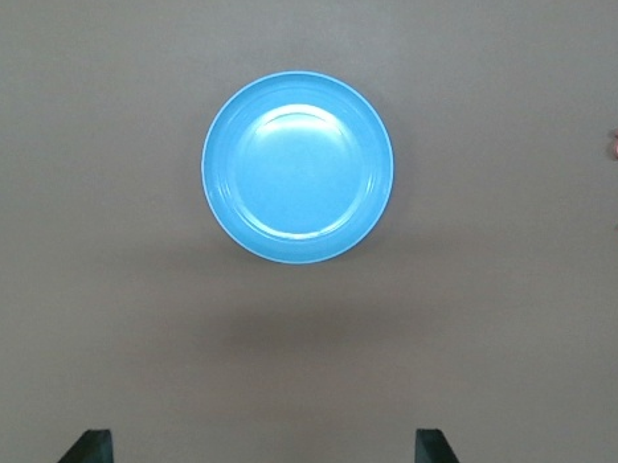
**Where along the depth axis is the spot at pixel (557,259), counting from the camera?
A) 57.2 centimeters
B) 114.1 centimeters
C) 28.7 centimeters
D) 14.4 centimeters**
A)

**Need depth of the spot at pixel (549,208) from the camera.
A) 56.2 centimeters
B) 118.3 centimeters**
A)

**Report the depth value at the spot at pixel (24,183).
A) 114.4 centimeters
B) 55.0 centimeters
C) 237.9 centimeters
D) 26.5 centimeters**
B)

